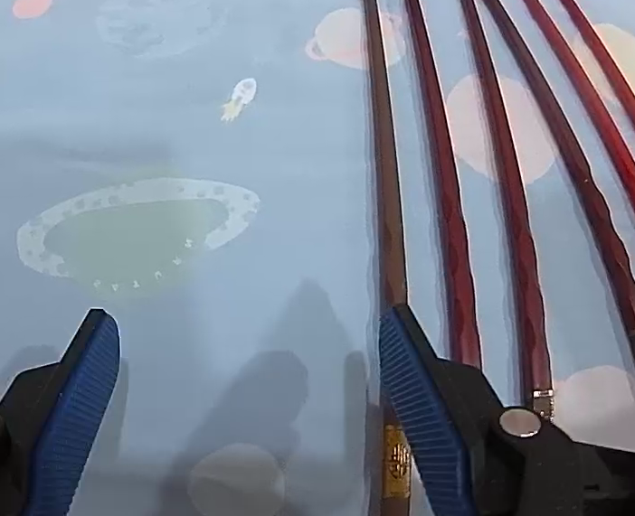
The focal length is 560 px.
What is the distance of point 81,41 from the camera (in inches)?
7.71

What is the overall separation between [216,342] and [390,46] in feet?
0.434

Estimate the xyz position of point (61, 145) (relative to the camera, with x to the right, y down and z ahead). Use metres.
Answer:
(-0.088, -0.037, 0.175)

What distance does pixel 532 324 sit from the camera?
0.160m

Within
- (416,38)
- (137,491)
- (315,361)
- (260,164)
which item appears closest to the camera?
(137,491)

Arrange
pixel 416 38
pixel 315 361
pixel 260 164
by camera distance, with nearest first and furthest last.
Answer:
pixel 315 361
pixel 260 164
pixel 416 38

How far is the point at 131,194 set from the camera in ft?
0.556

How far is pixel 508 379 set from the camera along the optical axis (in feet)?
0.507

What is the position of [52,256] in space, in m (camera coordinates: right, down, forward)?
(-0.081, 0.001, 0.158)

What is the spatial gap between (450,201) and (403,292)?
36 mm

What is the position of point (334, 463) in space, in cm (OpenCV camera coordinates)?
(0.6, 5.5, 14.2)

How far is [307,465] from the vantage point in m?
0.141

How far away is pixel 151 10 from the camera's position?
0.206 m

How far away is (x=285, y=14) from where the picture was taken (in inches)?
8.27

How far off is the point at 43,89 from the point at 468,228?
161mm

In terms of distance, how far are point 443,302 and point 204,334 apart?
2.76 inches

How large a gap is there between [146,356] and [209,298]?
0.025 meters

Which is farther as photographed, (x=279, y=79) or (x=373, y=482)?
(x=279, y=79)

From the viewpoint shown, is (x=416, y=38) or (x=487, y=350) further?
(x=416, y=38)

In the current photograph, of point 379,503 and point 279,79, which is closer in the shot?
point 379,503

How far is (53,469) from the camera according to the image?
7.7cm

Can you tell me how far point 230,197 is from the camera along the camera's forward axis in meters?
0.173

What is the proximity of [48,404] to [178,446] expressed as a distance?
0.062m
